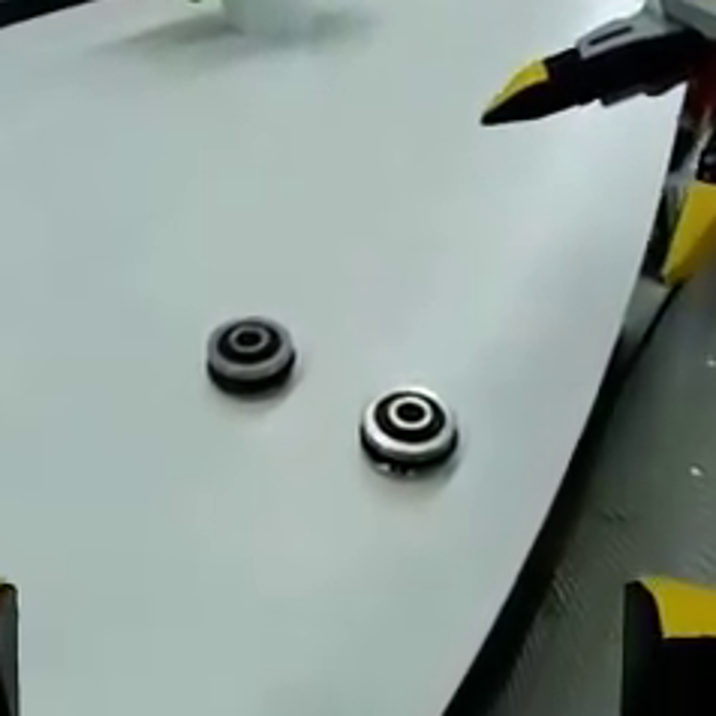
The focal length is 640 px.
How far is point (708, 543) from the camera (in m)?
0.21
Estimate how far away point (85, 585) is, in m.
0.22
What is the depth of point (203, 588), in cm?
22.3
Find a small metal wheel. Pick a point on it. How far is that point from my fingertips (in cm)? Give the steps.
Where the fingertips would meet: pixel (364, 598), depth ≈ 11.6 cm
Small metal wheel: pixel (254, 356), depth ≈ 30.1 cm
Ahead = object depth - fingertip depth = 30.1 - 11.6 = 18.5 cm
Right of the fingertips ≈ -4.7 cm
Down from the fingertips ≈ -3.2 cm
Distance = √(ahead² + right² + down²) = √(18.5² + (-4.7)² + (-3.2)²) = 19.4 cm
